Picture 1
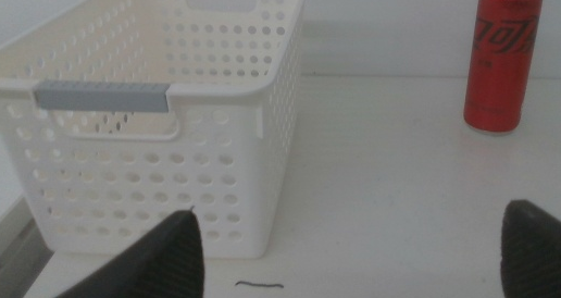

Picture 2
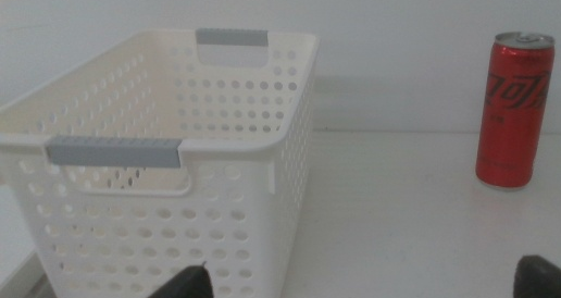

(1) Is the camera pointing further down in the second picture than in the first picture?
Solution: no
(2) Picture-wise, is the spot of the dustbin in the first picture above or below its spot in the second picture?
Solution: above
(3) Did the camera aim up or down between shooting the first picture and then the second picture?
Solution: up
